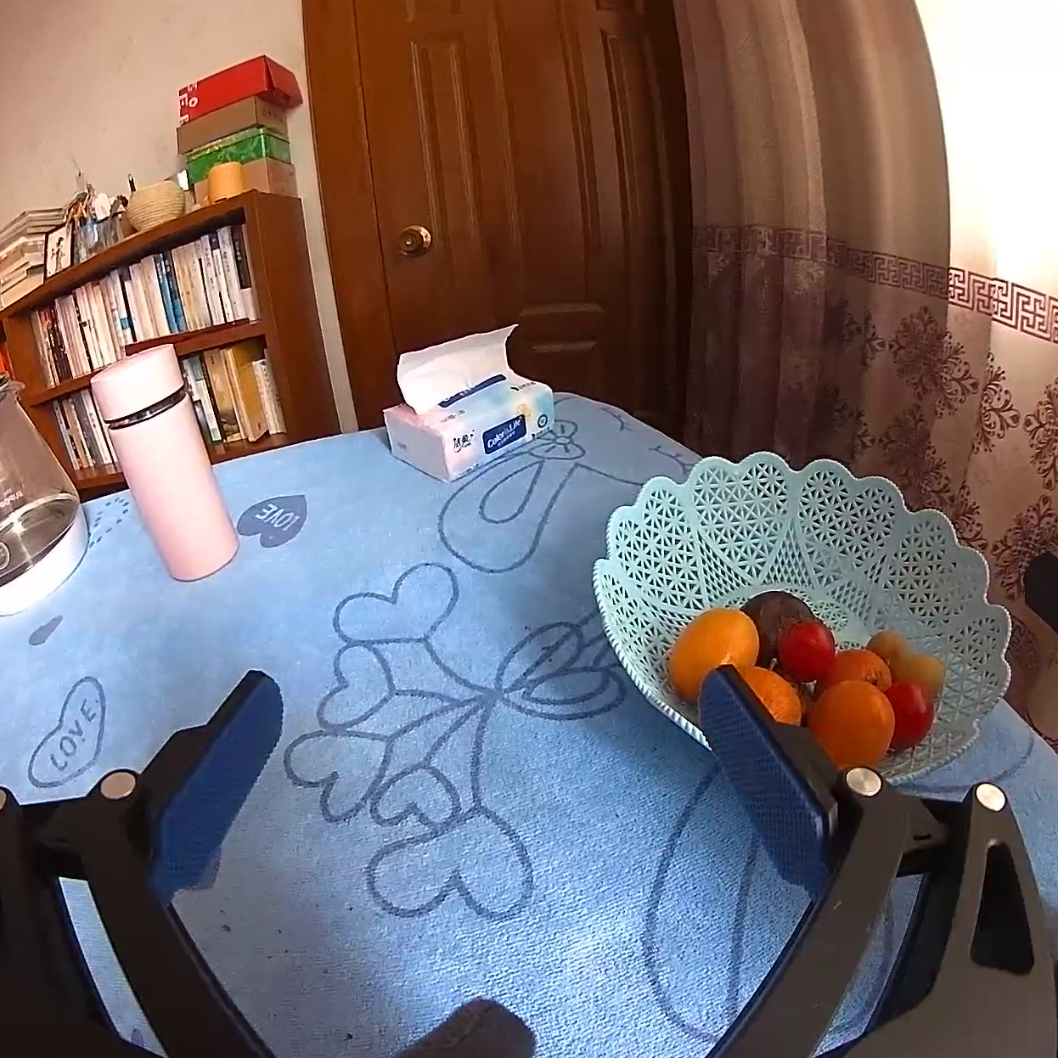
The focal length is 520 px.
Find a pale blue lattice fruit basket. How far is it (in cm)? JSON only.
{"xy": [818, 532], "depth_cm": 27.2}
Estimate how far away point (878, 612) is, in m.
0.231
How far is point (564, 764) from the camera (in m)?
0.201
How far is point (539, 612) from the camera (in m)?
0.281
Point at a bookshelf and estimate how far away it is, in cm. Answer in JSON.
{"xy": [275, 233], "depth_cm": 84.8}
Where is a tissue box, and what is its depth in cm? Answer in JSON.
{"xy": [469, 409], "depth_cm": 41.7}
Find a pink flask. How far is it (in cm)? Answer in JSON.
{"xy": [138, 394], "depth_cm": 26.4}
